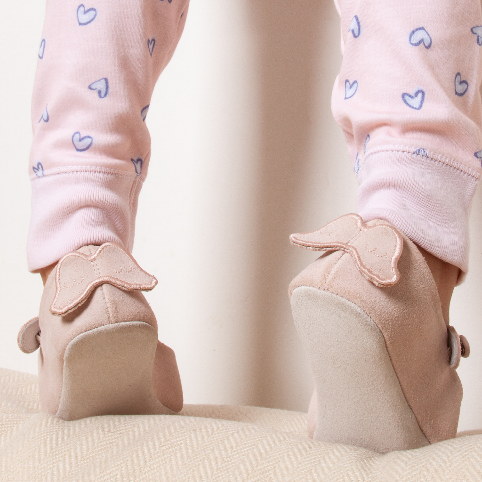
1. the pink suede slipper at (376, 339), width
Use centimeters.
Approximately 7.0 cm.
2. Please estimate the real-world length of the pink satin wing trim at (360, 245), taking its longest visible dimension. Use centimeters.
About 5.5 cm, I think.
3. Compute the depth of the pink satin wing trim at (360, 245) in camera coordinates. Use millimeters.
About 384 mm.
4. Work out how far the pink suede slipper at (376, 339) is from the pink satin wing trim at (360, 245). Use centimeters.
4.8 cm or so.
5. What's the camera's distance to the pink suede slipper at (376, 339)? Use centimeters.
About 37.1 cm from the camera.
